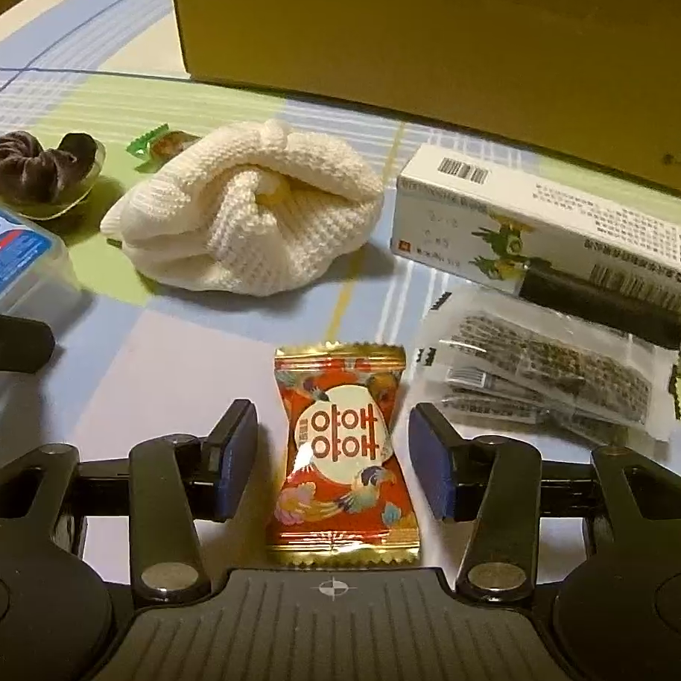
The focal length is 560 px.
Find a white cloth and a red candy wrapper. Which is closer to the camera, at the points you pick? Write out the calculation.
White cloth: pixel (252, 212), depth: about 17.4 cm
Red candy wrapper: pixel (343, 504), depth: about 12.3 cm
Compare the depths: 12.3 < 17.4
Closer to the camera: red candy wrapper
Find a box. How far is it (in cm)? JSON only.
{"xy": [550, 10], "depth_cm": 21.7}
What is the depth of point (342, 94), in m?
0.297
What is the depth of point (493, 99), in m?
0.264
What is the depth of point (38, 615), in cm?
4.6
